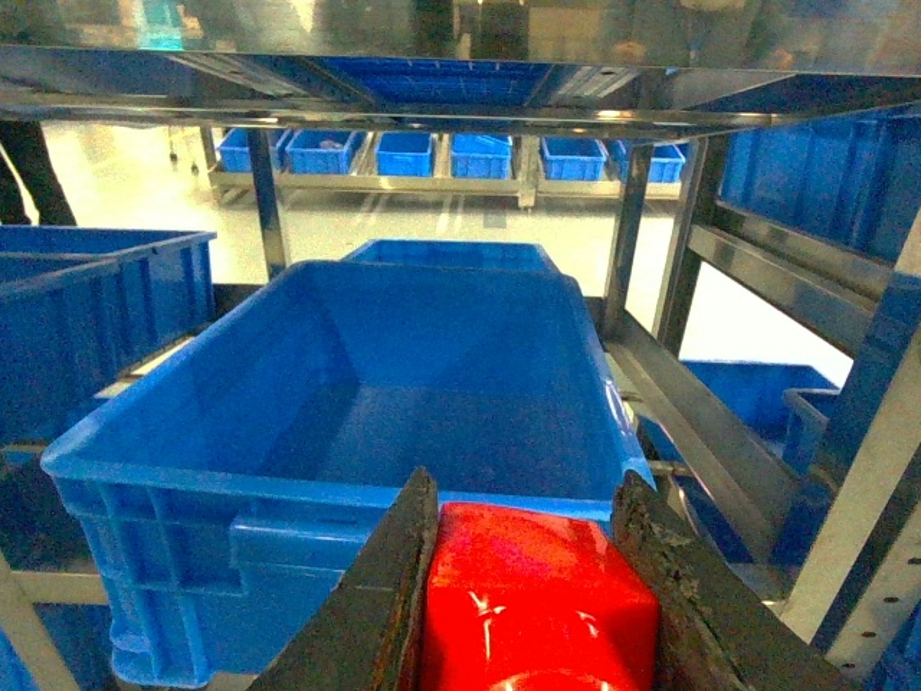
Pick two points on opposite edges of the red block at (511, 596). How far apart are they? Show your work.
Real size ≈ 3.0 cm
Edge pixels: (426, 596), (654, 596)
Apparent size = 654 − 426 = 228 px
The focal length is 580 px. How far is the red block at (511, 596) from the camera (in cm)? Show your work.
Depth = focal length × real size ÷ apparent size = 580 × 3.0 ÷ 228 = 7.6 cm
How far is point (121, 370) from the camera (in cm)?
84.5
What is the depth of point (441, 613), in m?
0.07
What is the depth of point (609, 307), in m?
1.13
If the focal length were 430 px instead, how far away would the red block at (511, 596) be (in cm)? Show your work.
Depth = focal length × real size ÷ apparent size = 430 × 3.0 ÷ 228 = 5.7 cm
